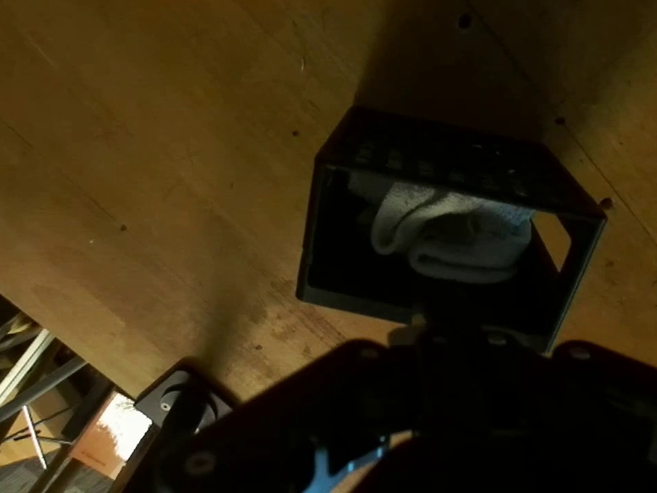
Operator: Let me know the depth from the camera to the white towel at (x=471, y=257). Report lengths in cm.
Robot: ~23.5 centimeters
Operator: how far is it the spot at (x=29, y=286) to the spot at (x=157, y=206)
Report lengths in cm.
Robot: ~16.3 centimeters
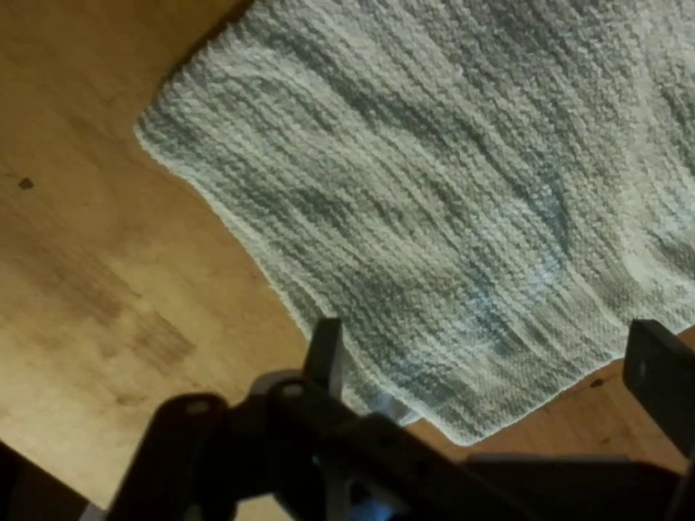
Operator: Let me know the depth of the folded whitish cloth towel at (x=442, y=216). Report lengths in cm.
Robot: ~20.0 centimeters
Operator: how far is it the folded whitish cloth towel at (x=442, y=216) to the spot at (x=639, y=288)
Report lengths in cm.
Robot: ~8.4 centimeters
